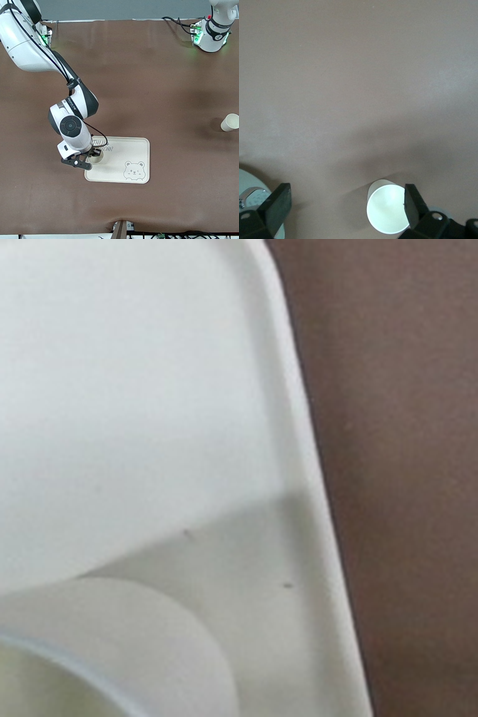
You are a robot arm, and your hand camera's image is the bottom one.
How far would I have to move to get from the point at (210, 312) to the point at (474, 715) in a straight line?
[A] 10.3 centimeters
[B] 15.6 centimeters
A
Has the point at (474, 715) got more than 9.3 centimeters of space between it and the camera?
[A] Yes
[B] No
A
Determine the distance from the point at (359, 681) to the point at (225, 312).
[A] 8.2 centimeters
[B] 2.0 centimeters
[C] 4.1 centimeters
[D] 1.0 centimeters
A
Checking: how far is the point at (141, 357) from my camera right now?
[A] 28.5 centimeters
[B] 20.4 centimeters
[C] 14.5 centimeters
B
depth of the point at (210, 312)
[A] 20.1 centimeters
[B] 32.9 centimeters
A
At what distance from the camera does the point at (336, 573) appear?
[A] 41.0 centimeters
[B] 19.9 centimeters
B
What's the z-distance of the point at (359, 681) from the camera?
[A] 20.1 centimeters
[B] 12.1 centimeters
A
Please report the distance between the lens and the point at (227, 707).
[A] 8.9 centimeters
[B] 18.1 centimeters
B
